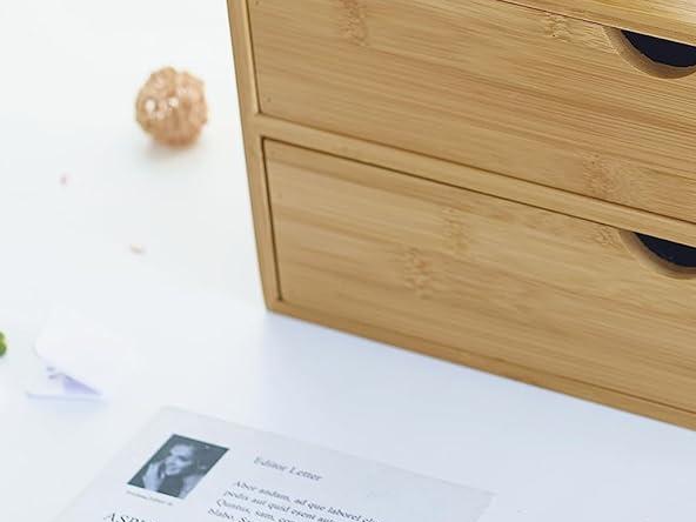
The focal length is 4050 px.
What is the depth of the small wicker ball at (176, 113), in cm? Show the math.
Opposite edges: (170, 66), (170, 150)
True span ≈ 3.2 cm
Span in pixels = 150 − 66 = 84 px
Depth = focal length × true span / span in pixels = 4050 × 3.2 / 84 = 154.3 cm
